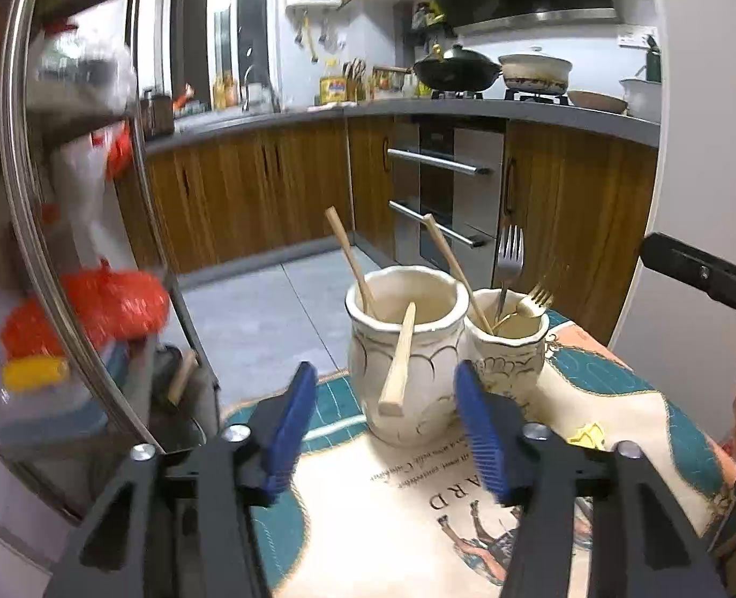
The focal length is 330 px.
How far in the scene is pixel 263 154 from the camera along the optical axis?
141.4 centimetres

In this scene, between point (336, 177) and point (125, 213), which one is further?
point (336, 177)

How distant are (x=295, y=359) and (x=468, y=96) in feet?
4.035

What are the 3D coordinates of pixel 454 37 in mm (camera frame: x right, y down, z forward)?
(432, -1352, 1266)

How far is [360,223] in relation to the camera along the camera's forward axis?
1723mm

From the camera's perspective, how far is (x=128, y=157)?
1.013 meters

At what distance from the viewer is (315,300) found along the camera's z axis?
4.699 ft

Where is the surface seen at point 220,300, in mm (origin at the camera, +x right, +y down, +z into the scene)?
(-704, 8, 1470)

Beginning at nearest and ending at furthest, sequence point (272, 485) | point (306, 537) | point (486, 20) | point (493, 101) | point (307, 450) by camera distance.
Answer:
point (272, 485), point (306, 537), point (307, 450), point (493, 101), point (486, 20)

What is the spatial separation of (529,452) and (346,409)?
9.88 inches

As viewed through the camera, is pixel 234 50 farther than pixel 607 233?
Yes

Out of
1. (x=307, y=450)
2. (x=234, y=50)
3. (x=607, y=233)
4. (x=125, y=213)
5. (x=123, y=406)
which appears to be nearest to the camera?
(x=307, y=450)

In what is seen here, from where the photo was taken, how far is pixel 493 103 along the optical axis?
640mm

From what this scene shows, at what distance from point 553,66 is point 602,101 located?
27.8 centimetres

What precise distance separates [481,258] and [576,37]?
3.200ft

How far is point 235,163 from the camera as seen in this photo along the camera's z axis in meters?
1.375

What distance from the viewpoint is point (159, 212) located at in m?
1.316

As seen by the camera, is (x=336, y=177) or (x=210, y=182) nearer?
(x=210, y=182)

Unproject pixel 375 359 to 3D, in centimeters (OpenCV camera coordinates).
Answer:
(0.5, 4.0, 21.4)

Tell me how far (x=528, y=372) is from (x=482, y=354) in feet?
0.148

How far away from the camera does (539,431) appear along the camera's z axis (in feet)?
0.234

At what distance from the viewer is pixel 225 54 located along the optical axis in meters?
1.530

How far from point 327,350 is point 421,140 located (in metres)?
0.792
